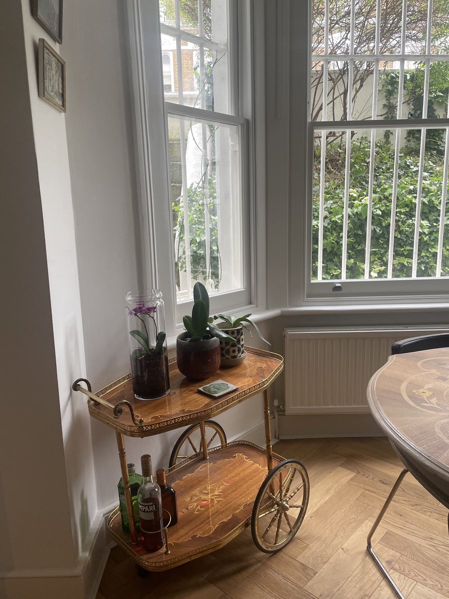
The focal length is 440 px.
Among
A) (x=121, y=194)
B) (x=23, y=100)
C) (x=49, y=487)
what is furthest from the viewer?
(x=121, y=194)

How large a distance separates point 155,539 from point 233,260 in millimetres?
1357

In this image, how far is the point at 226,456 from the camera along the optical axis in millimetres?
1995

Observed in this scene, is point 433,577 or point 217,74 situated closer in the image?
point 433,577

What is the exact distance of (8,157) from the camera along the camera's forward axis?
1.23 m

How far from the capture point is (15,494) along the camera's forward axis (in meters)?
1.41

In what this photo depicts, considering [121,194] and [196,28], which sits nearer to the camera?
[121,194]

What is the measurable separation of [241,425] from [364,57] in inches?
80.5

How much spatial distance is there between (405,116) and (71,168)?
5.89ft

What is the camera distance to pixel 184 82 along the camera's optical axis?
2.00m

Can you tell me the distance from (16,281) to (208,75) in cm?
140

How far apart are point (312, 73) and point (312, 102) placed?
145 millimetres

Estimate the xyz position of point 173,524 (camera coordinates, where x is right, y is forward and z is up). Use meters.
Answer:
(-0.19, 1.61, -0.82)

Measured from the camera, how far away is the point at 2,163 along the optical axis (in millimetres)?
1230

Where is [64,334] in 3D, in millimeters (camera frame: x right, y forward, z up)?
(-515, 1412, -111)

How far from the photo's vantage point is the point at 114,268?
5.52 ft

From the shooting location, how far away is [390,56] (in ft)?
7.52

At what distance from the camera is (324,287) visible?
8.07 ft

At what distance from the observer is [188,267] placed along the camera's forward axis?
2129mm

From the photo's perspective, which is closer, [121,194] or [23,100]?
[23,100]

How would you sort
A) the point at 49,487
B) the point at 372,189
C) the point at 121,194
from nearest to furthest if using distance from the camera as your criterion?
the point at 49,487, the point at 121,194, the point at 372,189

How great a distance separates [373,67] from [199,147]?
41.7 inches

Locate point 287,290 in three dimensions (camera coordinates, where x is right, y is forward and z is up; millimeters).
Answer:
(340, 2387, 47)
